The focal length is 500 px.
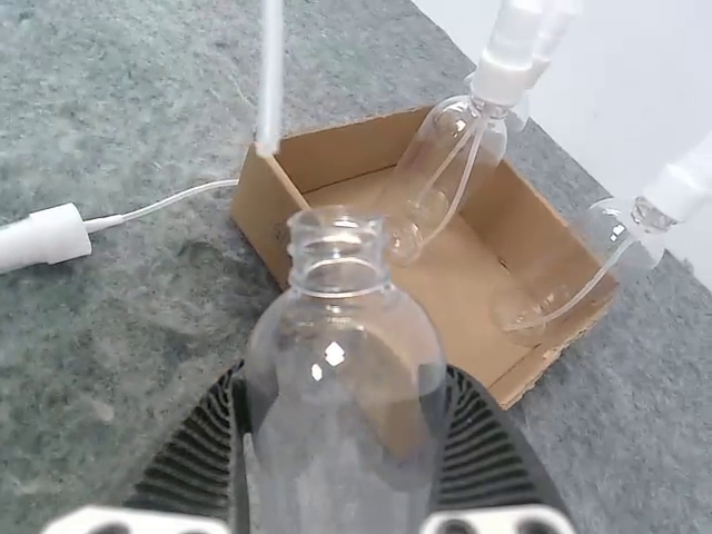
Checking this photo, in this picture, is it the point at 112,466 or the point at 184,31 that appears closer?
the point at 112,466

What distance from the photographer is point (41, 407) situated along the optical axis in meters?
0.184

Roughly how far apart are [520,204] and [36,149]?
0.912ft

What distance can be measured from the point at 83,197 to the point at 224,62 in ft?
0.458

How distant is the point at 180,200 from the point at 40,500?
0.144 m

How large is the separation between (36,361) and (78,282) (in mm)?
37

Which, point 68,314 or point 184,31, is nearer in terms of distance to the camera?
point 68,314

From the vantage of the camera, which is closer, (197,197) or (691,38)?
(197,197)

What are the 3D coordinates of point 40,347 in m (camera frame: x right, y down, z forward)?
(-0.126, 0.031, 0.195)

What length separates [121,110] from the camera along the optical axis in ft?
0.916

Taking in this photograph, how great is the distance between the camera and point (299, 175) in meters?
0.317

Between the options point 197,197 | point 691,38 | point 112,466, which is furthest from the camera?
point 691,38

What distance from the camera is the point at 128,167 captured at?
26.1 cm

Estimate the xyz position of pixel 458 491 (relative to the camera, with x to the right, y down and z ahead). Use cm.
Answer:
(1.6, 3.9, 8.8)

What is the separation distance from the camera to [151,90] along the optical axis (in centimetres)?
29.5

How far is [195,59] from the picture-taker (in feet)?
1.054

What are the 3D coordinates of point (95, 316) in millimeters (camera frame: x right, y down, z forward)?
(-112, 20, 209)

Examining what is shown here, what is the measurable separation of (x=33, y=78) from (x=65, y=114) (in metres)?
0.029

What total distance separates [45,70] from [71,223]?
12.0cm

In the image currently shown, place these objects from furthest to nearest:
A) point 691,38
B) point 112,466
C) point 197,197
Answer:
1. point 691,38
2. point 197,197
3. point 112,466

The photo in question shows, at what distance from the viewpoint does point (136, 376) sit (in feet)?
0.662

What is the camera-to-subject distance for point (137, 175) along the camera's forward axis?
10.26 inches

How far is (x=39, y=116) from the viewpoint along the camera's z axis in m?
0.258
